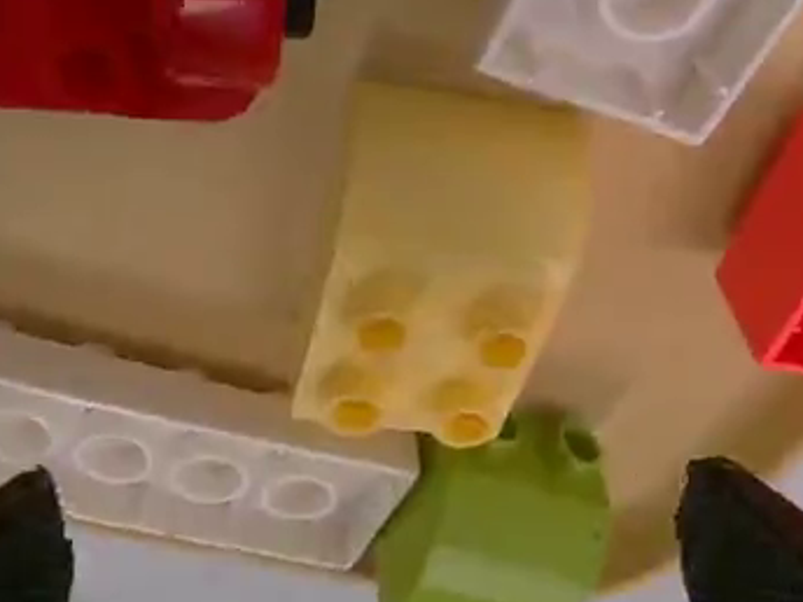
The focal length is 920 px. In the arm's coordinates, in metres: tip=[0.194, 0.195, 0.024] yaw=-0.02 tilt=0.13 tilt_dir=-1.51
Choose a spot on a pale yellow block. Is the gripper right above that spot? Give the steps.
Pale yellow block: pixel (461, 213)
Spot straight below the gripper: (373, 313)
Offset right in the picture ~ 0.011 m
Offset up in the picture ~ 0.014 m
Picture right, in the arm's axes = (cos(yaw), sin(yaw)) = (cos(-0.02), sin(-0.02)) = (1.000, -0.020)
Picture up, in the arm's axes = (-sin(yaw), cos(yaw)) = (0.020, 1.000)
Move = offset right * picture right + offset up * picture up = 0.011 * (1.000, -0.020) + 0.014 * (0.020, 1.000) = (0.011, 0.014) m
New position = tip + move = (0.194, 0.195) + (0.011, 0.014) = (0.205, 0.209) m
Length of the move = sqrt(0.011**2 + 0.014**2) = 0.018 m
Lined up (within 0.02 m)? 0.018 < 0.02, so yes
